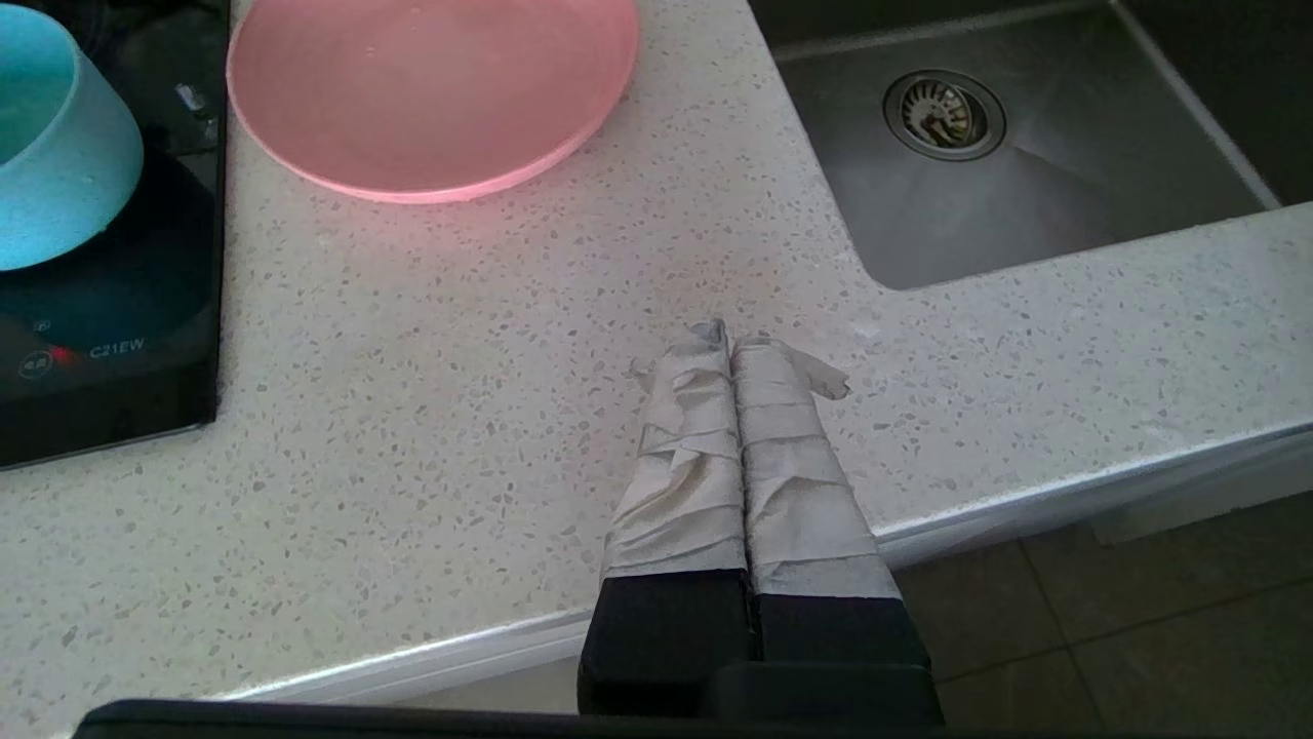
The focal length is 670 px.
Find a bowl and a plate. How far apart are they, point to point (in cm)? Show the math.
Bowl: pixel (55, 155), depth ≈ 27.1 cm
Plate: pixel (432, 91), depth ≈ 34.5 cm
Offset in the image plane ≈ 14.1 cm
Depth offset = 34.5 - 27.1 = 7.4 cm
Distance = sqrt(offset in the image plane^2 + depth offset^2) = sqrt(14.1^2 + 7.4^2) = 15.9 cm
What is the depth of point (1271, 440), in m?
0.29
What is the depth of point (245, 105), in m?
0.31
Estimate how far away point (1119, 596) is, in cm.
105.3
